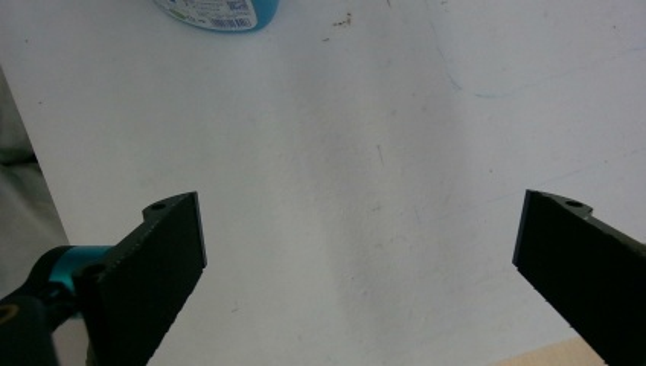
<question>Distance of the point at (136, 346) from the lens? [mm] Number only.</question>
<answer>67</answer>
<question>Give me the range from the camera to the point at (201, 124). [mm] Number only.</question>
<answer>237</answer>
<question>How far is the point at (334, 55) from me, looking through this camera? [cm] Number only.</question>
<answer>23.5</answer>
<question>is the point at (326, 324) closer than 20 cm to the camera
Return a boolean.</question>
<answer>false</answer>
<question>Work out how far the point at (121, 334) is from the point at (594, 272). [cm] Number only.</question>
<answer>9.8</answer>
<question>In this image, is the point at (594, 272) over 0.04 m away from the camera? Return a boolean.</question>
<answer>true</answer>
